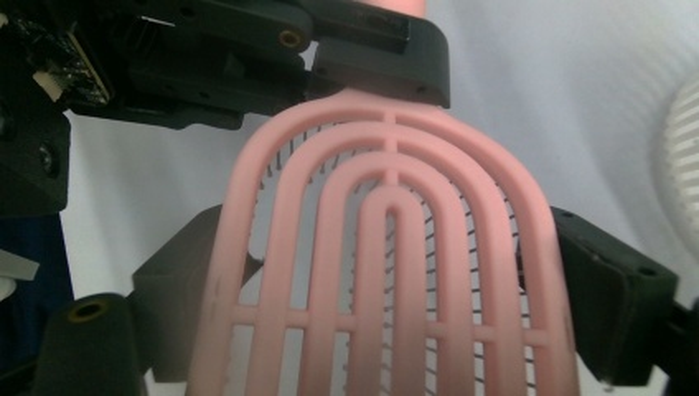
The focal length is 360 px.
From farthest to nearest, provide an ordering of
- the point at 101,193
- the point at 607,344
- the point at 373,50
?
1. the point at 101,193
2. the point at 373,50
3. the point at 607,344

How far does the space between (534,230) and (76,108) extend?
5.33 inches

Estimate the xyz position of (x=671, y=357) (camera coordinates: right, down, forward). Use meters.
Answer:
(0.052, 0.026, 0.058)

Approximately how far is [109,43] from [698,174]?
224 millimetres

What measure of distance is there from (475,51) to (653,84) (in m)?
0.088

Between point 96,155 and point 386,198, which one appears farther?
point 96,155

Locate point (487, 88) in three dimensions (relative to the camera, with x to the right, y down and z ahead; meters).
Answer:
(0.072, -0.057, 0.187)

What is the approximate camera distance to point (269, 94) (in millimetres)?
112

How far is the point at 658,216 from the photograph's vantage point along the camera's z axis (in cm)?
17.0

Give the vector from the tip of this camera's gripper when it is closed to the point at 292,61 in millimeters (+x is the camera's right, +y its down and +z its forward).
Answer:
(-27, -50, 4)

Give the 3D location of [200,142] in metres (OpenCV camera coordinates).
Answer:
(-0.084, -0.031, 0.203)

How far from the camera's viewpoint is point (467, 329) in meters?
0.063

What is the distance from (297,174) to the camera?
0.234ft

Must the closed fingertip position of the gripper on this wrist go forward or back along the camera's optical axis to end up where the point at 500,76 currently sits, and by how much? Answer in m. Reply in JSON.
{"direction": "forward", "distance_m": 0.074}

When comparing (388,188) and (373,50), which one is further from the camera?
(373,50)

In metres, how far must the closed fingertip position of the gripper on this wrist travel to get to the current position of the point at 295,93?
0.047

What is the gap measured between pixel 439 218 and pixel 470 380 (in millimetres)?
29

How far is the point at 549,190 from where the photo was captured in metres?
0.178

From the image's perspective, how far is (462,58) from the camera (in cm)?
19.0

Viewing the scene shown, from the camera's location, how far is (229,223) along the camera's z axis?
70 mm

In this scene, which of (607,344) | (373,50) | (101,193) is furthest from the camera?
(101,193)

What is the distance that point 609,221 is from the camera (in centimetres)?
17.3

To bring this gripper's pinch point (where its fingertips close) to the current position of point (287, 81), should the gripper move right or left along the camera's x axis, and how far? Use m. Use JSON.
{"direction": "left", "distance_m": 0.028}

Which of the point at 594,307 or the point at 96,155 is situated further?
the point at 96,155

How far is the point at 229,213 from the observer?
0.070 m

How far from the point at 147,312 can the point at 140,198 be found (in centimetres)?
16.7

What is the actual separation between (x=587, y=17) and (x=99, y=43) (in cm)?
21.7
